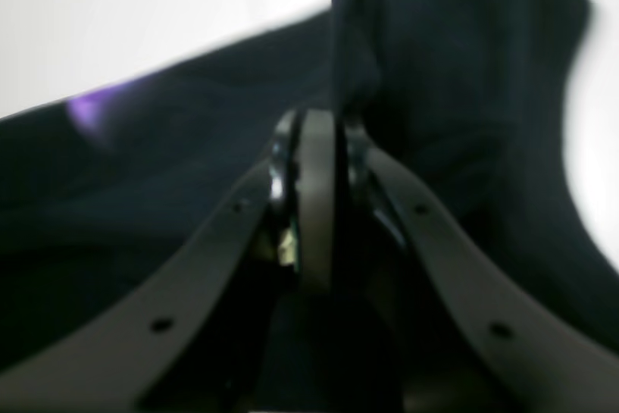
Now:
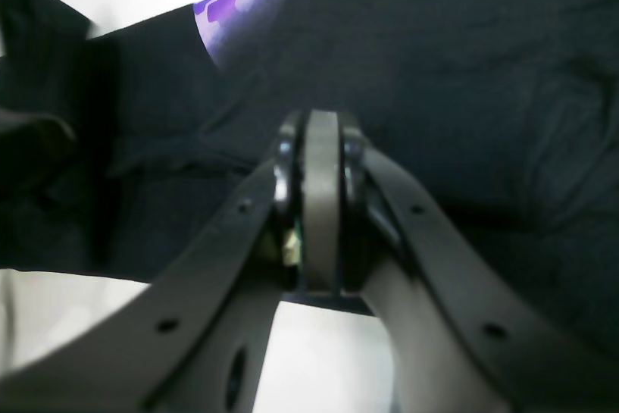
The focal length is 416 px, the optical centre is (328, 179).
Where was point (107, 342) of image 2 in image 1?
on the gripper
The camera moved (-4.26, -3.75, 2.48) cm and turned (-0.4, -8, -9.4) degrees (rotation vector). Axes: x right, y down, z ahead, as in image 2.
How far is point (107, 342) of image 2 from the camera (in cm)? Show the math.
In image 1: it moves with the camera, so can't triangulate
Estimated depth ≈ 5.4 cm
